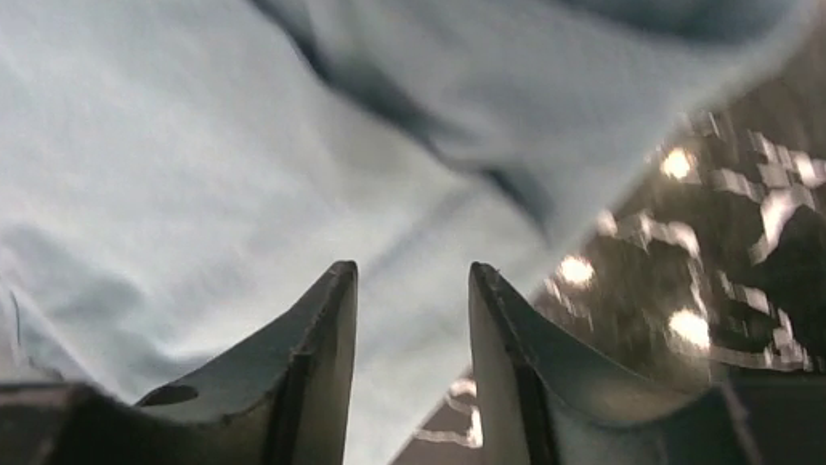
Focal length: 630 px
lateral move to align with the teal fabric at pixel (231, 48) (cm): left: 4.5
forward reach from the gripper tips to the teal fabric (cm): 4.9
